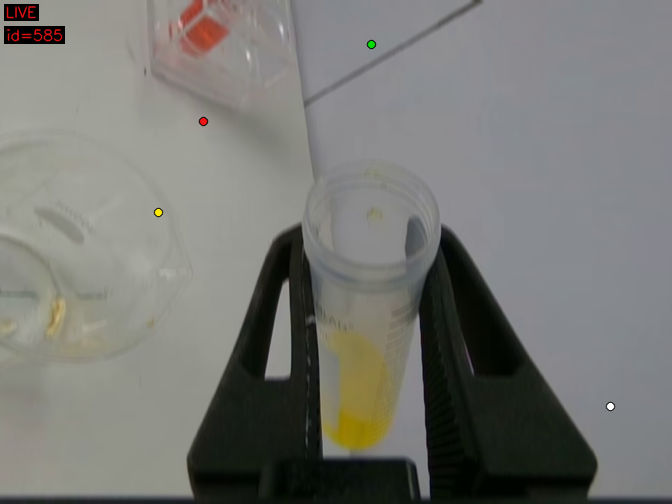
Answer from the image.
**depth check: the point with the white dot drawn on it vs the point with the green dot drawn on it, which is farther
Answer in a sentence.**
Of the two, the point with the white dot drawn on it and the point with the green dot drawn on it, the farther is the point with the green dot drawn on it.

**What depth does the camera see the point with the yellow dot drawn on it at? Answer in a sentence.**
Looking through the camera, the point with the yellow dot drawn on it is about 29.7 centimetres away.

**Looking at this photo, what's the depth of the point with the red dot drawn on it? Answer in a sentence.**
The point with the red dot drawn on it has a depth from the camera of 35.6 centimetres.

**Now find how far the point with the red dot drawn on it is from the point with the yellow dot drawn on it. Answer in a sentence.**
The point with the red dot drawn on it lies at a distance from the point with the yellow dot drawn on it of about 9.8 centimetres.

